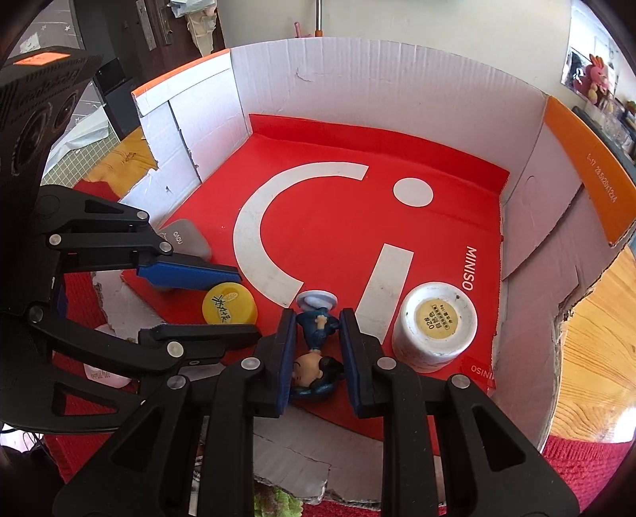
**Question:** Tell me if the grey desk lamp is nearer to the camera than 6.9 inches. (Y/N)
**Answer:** The camera can't see the grey desk lamp from here.

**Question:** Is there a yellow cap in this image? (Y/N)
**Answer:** Y

